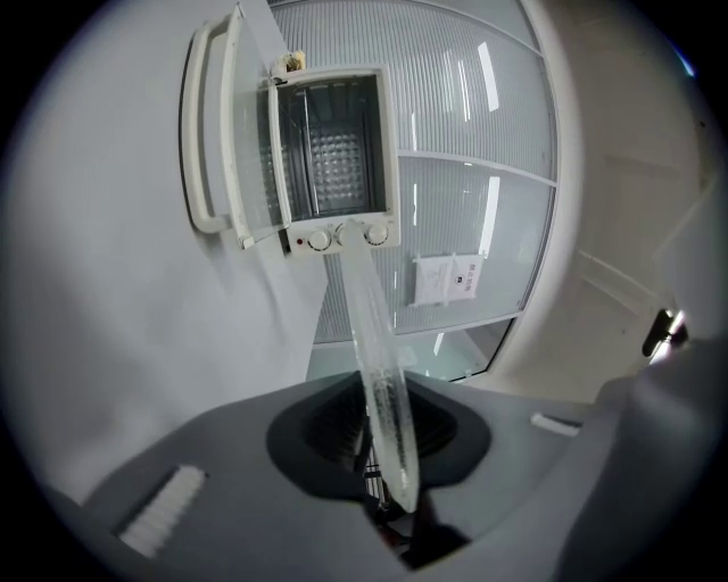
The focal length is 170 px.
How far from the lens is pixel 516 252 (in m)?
0.95

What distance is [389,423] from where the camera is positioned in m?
0.08

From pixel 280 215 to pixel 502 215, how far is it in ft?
3.74

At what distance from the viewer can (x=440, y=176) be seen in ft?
2.31

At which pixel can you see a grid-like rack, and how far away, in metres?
[336,172], 0.487 metres

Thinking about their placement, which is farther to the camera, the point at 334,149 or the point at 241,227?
the point at 334,149

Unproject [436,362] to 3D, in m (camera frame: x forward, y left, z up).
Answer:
(1.839, -0.812, -0.857)

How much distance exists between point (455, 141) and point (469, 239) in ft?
1.72

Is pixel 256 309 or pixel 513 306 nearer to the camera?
pixel 256 309

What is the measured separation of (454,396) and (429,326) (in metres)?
1.19

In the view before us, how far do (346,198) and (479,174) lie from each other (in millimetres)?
740

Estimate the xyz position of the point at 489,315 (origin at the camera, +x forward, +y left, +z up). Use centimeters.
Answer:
(118.4, -97.6, -20.9)

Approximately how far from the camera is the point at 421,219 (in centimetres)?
80.4

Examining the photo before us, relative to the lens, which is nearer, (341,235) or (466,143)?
(341,235)

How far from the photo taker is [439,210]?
788 mm

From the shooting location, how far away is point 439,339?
6.764 ft

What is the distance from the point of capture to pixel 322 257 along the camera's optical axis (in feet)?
2.65

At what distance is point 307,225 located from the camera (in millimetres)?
334
